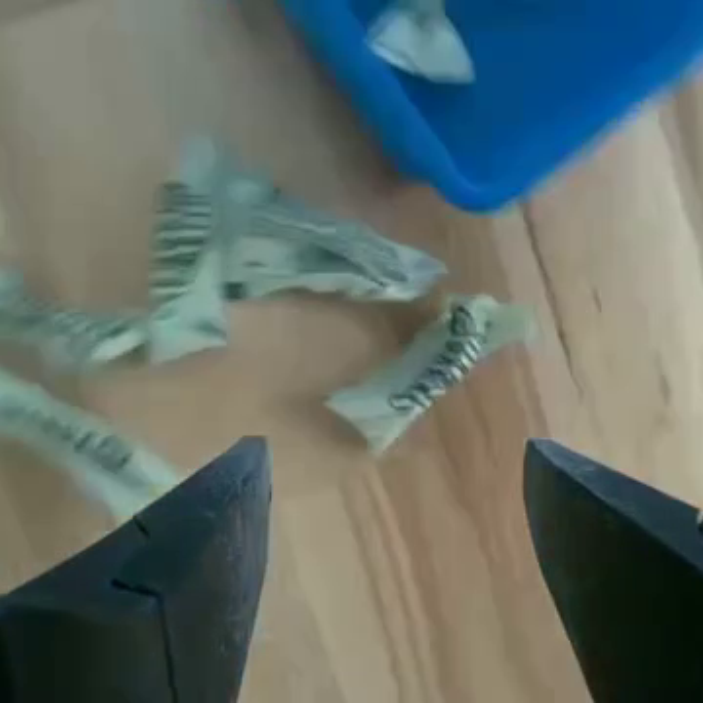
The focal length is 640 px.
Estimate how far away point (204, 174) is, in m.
0.160
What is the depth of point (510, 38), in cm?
16.5
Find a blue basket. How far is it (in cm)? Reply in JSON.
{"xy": [577, 57], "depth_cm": 16.5}
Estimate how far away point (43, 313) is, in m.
0.157
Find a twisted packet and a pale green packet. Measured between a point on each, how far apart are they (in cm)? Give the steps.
Twisted packet: pixel (82, 340), depth: about 15.9 cm
Pale green packet: pixel (481, 323), depth: about 16.9 cm
Gap across the image: about 10.2 cm
Depth gap = 16.9 - 15.9 = 1.0 cm
Straight-line distance = sqrt(gap across the image^2 + depth gap^2) = sqrt(10.2^2 + 1.0^2) = 10.2 cm
